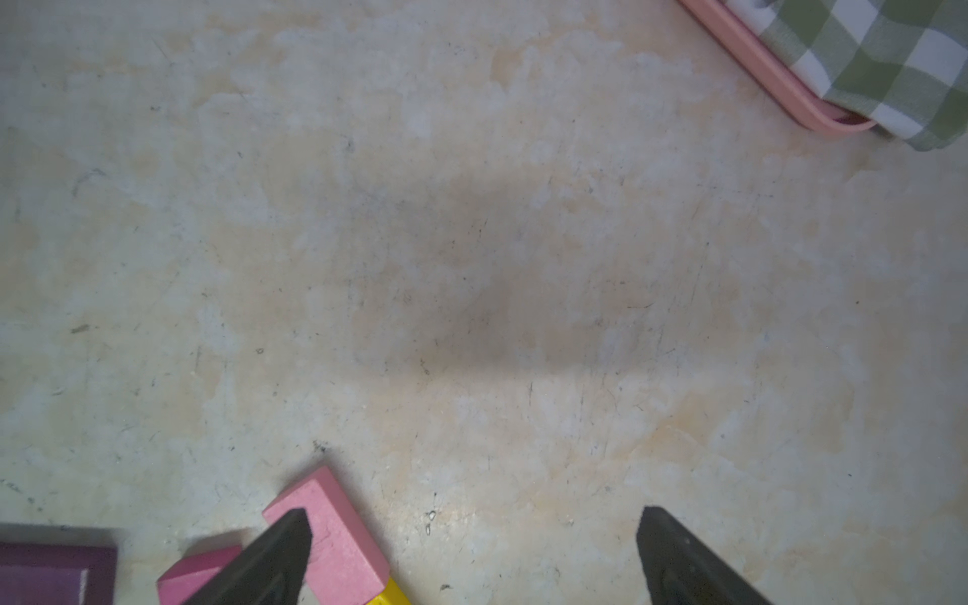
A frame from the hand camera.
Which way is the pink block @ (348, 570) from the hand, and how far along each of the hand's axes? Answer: 6.0 cm left, 7.7 cm down and 2.7 cm forward, gripper frame.
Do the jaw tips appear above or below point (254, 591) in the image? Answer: The jaw tips appear above point (254, 591) in the image.
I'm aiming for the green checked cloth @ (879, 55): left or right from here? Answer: I'm going with right.
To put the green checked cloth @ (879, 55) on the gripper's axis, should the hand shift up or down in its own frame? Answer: To aim directly at the green checked cloth @ (879, 55), the end effector must shift, in its own frame, up.
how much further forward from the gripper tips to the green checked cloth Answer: The green checked cloth is 15.7 cm ahead.
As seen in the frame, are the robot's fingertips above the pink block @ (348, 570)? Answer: Yes.
